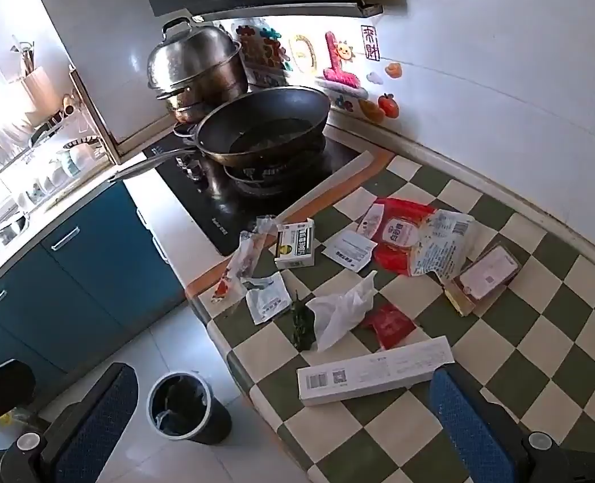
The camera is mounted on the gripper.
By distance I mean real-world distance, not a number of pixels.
### how far is it pixel column 186, row 60 to pixel column 575, row 137
902 mm

### Compare the depth of pixel column 546, row 364 and pixel column 186, row 60; which is closer to the camera?
pixel column 546, row 364

### please estimate depth for pixel column 472, row 71
485 mm

### Estimate the camera's range to pixel column 122, row 87.
1003 mm

